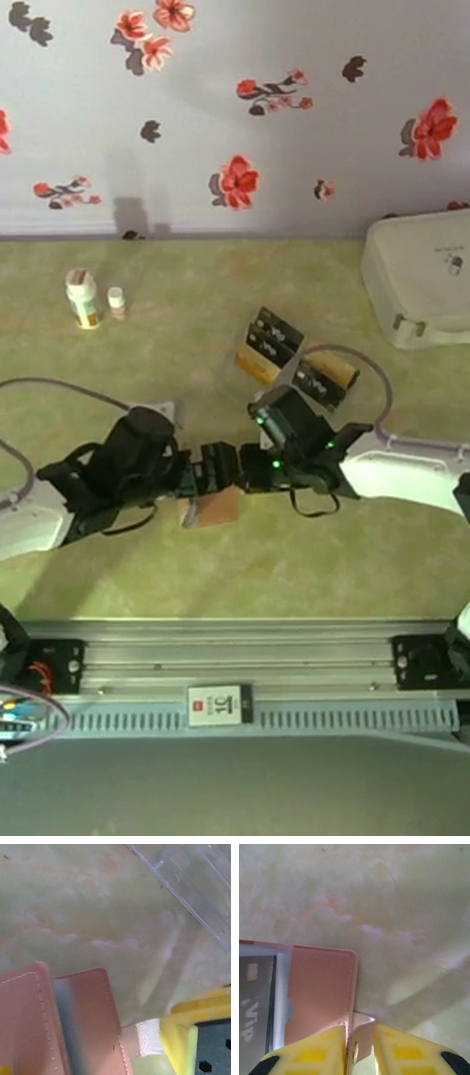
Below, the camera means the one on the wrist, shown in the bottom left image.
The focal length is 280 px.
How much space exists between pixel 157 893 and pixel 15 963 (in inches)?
4.45

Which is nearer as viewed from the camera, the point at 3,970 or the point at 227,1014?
the point at 227,1014

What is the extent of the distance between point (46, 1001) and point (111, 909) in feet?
0.358

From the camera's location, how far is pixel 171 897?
0.718 ft

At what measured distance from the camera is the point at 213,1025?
0.364ft

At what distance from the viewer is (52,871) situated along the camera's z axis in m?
0.179

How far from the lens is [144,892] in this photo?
0.682ft

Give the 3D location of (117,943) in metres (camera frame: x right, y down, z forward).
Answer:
(0.002, -0.011, 0.190)

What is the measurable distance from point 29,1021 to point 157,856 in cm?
16.8

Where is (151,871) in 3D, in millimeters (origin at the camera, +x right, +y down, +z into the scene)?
(27, -66, 214)

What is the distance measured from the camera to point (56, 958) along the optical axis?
170 millimetres

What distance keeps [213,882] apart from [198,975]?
87mm

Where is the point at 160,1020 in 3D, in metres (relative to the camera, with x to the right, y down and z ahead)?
(0.024, 0.033, 0.148)

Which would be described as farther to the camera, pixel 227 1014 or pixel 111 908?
pixel 111 908

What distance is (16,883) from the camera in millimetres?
168

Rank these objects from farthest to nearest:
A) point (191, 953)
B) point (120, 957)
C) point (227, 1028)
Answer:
point (191, 953)
point (120, 957)
point (227, 1028)

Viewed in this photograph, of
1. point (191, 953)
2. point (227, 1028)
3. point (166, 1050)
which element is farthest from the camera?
point (191, 953)

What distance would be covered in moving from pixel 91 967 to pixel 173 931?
7.4cm

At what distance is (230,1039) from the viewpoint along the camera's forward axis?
4.29 inches

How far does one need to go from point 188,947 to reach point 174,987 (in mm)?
35

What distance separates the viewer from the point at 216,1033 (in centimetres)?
11.0

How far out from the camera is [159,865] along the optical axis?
21.8 centimetres

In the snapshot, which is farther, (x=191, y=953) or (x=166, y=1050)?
(x=191, y=953)
